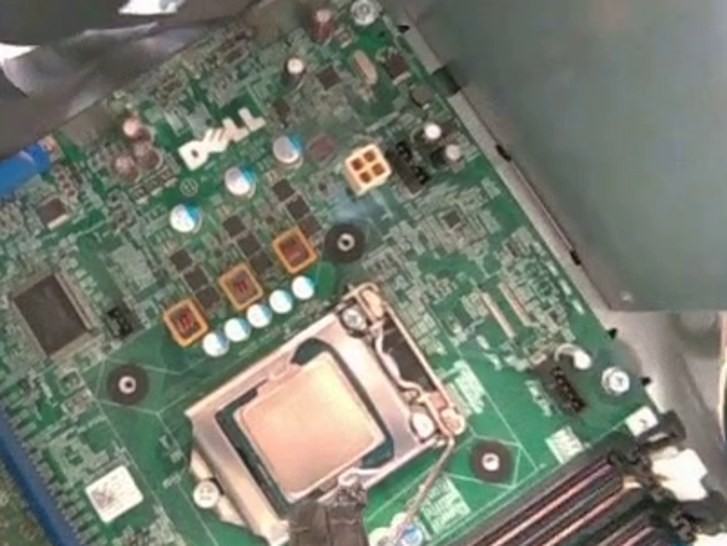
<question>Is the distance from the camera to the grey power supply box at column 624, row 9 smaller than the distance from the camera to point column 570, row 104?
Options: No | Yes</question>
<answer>Yes</answer>
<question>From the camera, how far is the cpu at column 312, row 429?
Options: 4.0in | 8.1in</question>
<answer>8.1in</answer>
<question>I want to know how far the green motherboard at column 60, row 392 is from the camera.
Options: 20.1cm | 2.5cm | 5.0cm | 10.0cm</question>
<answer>20.1cm</answer>
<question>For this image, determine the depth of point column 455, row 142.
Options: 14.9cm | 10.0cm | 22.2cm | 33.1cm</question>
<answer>22.2cm</answer>
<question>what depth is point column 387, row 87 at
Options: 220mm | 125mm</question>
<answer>220mm</answer>
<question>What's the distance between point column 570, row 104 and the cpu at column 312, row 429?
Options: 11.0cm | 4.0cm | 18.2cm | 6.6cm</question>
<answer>11.0cm</answer>
